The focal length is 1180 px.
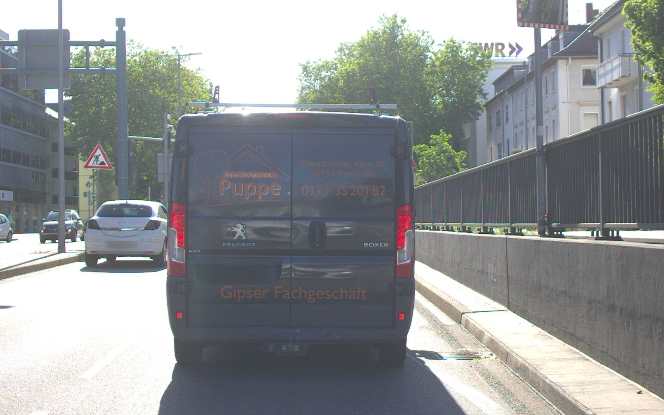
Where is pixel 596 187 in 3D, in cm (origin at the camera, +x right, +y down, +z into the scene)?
(251, -14, 1113)

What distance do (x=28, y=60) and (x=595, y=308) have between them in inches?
1270

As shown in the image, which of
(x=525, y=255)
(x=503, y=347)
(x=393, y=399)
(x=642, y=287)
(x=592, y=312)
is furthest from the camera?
(x=525, y=255)

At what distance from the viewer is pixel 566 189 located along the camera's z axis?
12.5m

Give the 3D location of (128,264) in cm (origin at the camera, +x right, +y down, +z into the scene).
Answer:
(-449, 135, 2650)

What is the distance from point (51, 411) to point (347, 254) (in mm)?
2571

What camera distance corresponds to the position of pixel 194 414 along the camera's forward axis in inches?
322

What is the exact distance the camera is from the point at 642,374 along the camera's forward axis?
835 centimetres

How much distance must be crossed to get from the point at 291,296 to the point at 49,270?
15021 mm

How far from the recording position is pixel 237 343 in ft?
30.1

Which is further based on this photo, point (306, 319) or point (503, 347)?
point (503, 347)

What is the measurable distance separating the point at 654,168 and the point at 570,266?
1.73 m

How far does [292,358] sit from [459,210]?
13.3m

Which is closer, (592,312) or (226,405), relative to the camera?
(226,405)

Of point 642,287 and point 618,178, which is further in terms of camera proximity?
point 618,178

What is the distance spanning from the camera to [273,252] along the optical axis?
9.32 metres

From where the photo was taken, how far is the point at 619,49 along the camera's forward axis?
218ft

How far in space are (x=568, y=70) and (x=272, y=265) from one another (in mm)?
73067

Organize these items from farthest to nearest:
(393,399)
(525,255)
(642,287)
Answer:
1. (525,255)
2. (393,399)
3. (642,287)

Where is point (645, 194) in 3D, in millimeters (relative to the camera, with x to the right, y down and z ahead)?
(2569, -72, 9637)

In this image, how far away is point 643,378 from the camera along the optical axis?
8.35 meters

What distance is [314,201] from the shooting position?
9.33 metres

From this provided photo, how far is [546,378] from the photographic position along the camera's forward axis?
29.9ft
